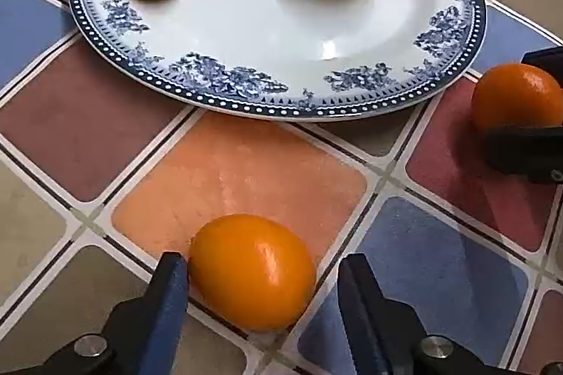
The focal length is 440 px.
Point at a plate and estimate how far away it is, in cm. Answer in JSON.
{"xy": [268, 98], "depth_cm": 15.8}
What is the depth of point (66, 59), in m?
0.18
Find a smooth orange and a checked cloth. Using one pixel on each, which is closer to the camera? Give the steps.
Smooth orange: at (252, 272), depth ~ 11.1 cm
Checked cloth: at (19, 127), depth ~ 15.9 cm
Compare the depths: 11.1 < 15.9
Answer: smooth orange
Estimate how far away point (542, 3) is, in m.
0.24
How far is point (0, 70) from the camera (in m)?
0.17
